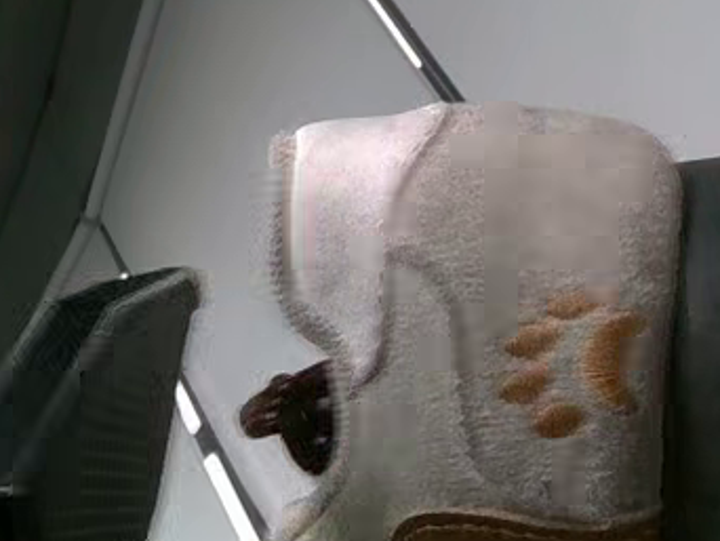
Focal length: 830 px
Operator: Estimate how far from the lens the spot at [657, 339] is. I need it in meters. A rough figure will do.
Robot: Approximately 0.09 meters.
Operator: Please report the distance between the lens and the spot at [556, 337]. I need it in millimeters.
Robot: The spot at [556, 337] sits about 87 millimeters away.
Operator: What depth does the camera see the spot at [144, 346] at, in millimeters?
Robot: 87 millimeters or so.
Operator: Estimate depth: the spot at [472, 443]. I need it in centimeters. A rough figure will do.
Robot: About 9 centimeters from the camera.
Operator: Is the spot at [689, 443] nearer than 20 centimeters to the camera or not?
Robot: Yes
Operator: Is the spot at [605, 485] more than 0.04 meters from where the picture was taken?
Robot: Yes
